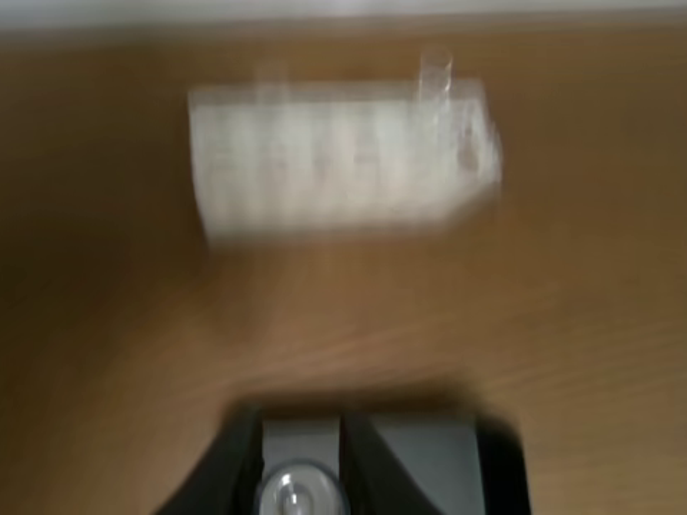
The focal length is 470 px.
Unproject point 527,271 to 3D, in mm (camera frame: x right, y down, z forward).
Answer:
(142, 11, 377)

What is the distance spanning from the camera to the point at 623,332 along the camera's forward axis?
1.245 ft

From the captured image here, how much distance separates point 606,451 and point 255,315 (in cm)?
27.3

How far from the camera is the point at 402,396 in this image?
0.334m

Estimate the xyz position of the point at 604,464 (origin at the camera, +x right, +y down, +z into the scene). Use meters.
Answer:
(0.187, 0.149, 0.351)

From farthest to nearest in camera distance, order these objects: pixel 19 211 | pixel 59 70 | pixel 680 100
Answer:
pixel 680 100
pixel 59 70
pixel 19 211

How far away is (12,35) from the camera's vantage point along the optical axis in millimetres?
339

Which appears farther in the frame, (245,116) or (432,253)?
(432,253)

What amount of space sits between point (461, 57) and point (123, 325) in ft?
1.152

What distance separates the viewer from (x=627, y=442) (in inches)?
14.12

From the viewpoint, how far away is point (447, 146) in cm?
28.5

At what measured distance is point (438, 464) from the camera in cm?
32.6

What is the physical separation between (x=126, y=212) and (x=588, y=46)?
427 millimetres

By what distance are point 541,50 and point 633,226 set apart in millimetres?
172

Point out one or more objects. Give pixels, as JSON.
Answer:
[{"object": "clear test tube", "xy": [296, 492]}]

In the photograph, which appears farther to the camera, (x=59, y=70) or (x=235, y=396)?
(x=59, y=70)

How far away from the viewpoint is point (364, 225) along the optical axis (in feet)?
1.180

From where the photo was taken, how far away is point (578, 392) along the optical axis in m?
0.361
